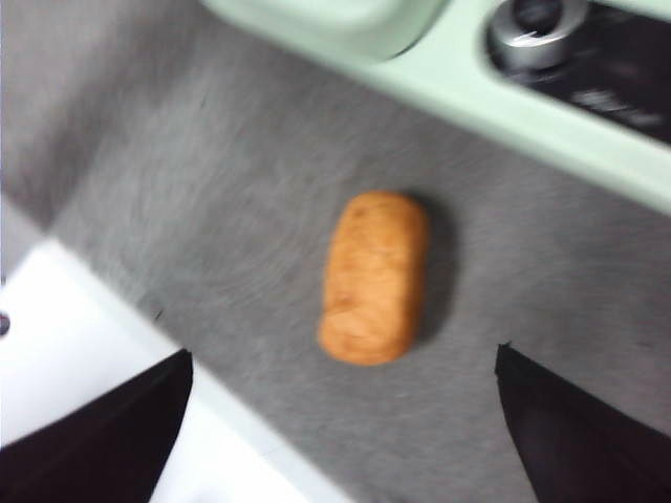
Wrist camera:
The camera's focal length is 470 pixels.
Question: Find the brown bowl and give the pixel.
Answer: no brown bowl in this image

